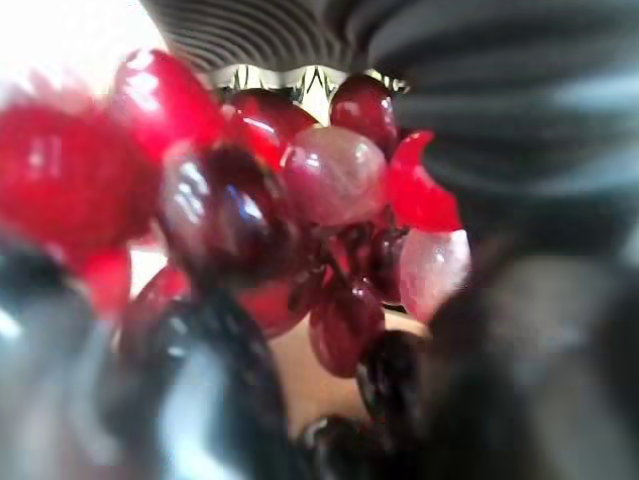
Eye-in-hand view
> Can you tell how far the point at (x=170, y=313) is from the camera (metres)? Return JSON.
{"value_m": 0.060}
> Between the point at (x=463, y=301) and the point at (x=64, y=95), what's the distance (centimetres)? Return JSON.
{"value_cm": 9.7}
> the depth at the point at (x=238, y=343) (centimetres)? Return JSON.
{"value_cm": 6.1}
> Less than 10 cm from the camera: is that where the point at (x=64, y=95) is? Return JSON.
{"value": true}
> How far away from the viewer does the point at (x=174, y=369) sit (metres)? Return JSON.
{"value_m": 0.054}
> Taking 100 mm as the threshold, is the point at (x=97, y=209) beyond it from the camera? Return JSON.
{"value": false}
